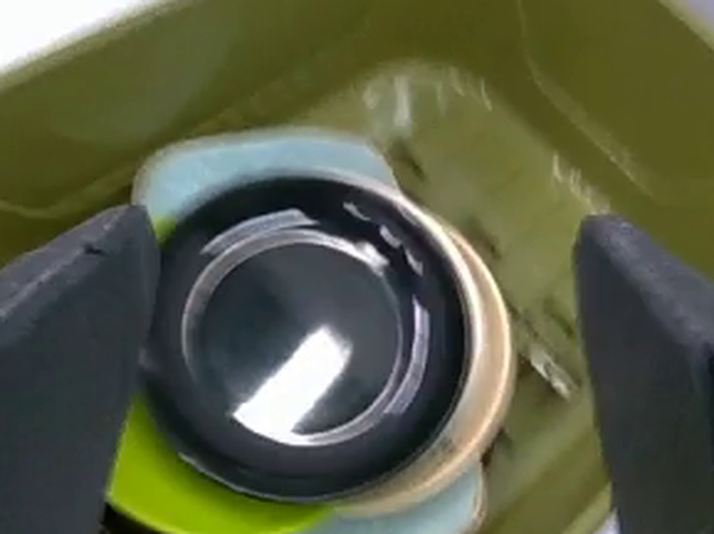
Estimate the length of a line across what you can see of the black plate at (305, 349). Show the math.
Physical span ~ 14.0 cm
Edges: (277, 497), (340, 179)
Span in the image = sqrt((340 - 277)**2 + (497 - 179)**2) = 324 px
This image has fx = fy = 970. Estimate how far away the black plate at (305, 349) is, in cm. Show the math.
Depth = focal length * physical span / span in the image = 970 * 14.0 / 324 = 41.9 cm
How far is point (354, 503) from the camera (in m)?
0.39
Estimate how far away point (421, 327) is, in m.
0.42
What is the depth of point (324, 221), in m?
0.44
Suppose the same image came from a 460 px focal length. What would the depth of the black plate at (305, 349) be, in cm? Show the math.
Depth = focal length * physical span / span in the image = 460 * 14.0 / 324 = 19.9 cm
